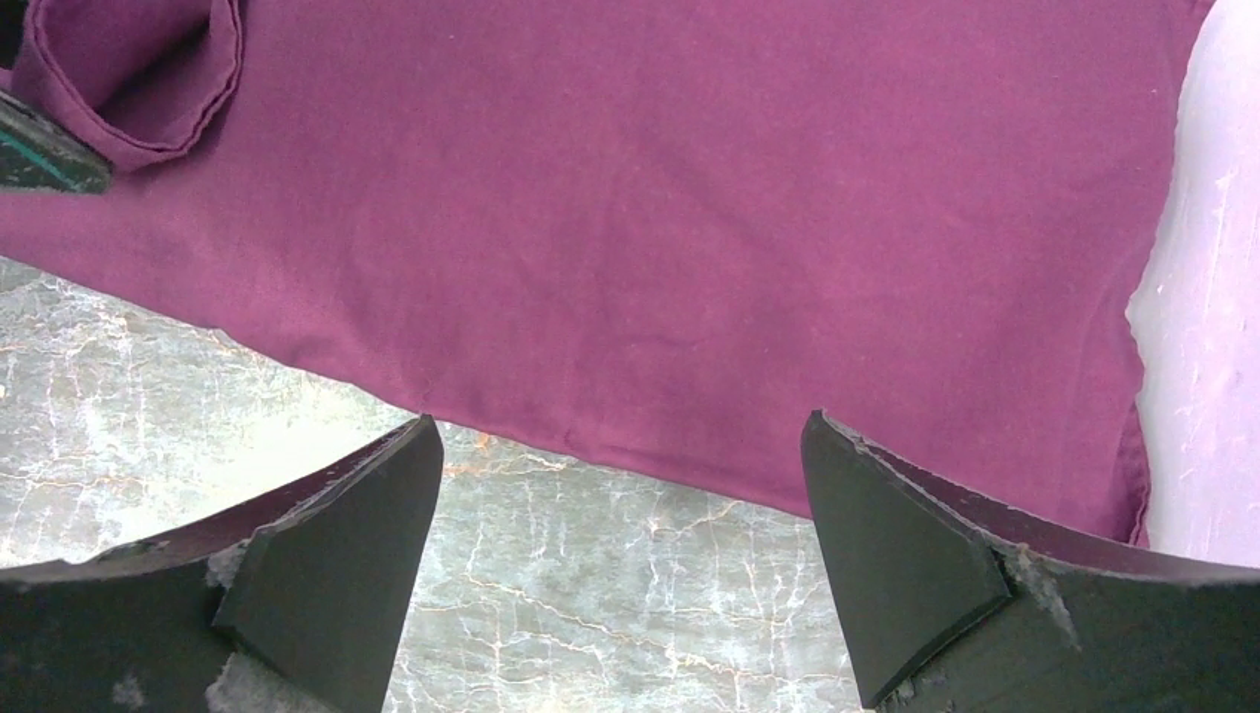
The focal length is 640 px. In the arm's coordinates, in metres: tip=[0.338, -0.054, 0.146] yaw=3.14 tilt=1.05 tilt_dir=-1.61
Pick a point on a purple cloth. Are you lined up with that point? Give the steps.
Purple cloth: pixel (636, 226)
Going straight down, the gripper lands at: (601, 444)
Error right in the picture ~ 0.016 m
Error up in the picture ~ 0.100 m
Picture right, in the arm's axes = (cos(yaw), sin(yaw)) = (cos(3.14), sin(3.14)) = (-1.000, 0.002)
Picture up, in the arm's axes = (-sin(yaw), cos(yaw)) = (-0.002, -1.000)
Move = error right * picture right + error up * picture up = 0.016 * (-1.000, 0.002) + 0.100 * (-0.002, -1.000) = (-0.016, -0.100) m
New position = tip + move = (0.338, -0.054) + (-0.016, -0.100) = (0.322, -0.154) m
Length of the move = sqrt((-0.016)**2 + (-0.100)**2) = 0.101 m
Lined up (within 0.02 m)? 0.101 >= 0.02, so no
